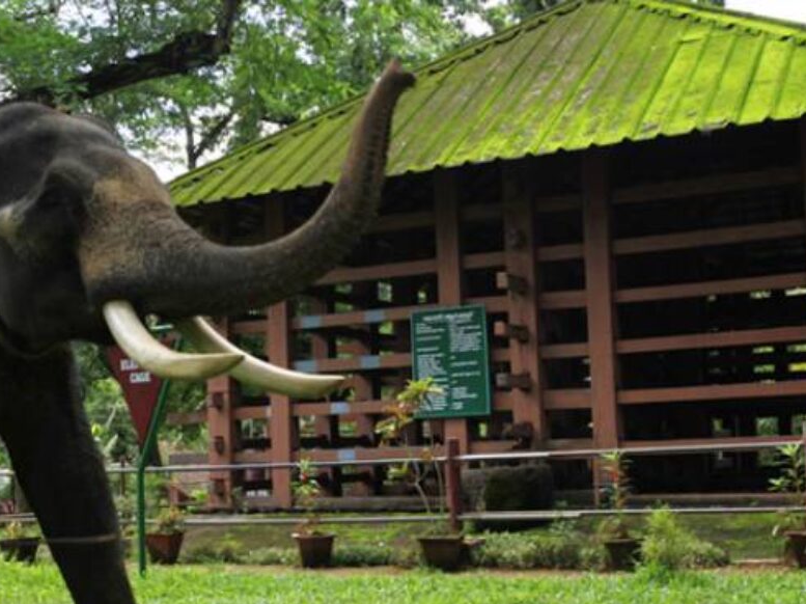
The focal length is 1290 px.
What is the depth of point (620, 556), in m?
9.547
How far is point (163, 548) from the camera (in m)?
11.695
